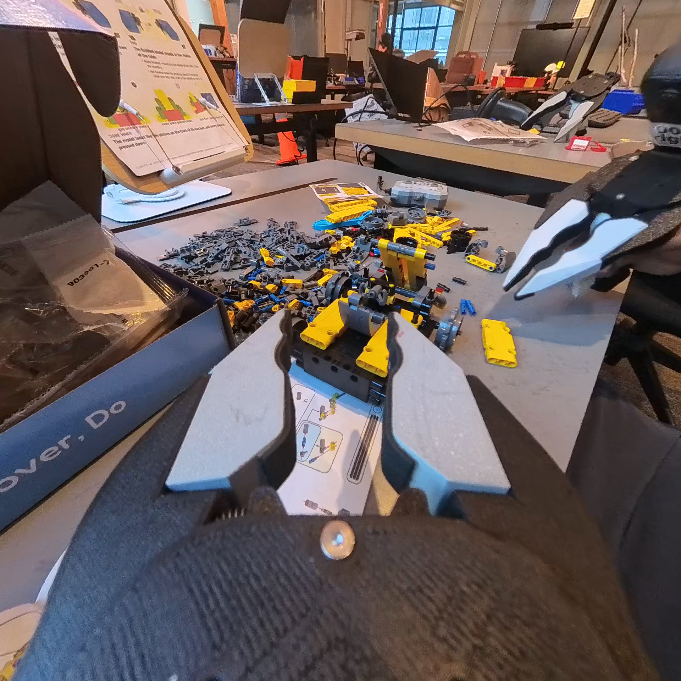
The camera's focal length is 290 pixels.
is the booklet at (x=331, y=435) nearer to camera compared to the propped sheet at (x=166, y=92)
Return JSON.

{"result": true}

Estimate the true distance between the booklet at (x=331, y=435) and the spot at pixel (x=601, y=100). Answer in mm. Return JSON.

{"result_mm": 947}

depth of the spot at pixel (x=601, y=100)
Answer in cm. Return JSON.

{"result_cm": 63.5}

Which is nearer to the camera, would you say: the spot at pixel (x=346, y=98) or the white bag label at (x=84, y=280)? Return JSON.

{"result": "white bag label at (x=84, y=280)"}

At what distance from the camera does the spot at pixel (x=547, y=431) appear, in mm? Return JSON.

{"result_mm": 203}

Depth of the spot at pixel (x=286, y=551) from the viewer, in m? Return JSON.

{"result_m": 0.048}

